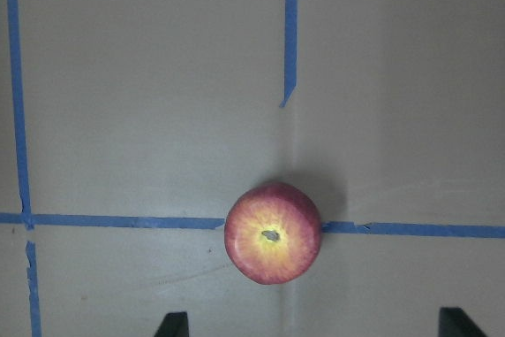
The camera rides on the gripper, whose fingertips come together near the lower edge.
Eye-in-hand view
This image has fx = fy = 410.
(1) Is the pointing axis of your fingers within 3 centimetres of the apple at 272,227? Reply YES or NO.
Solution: YES
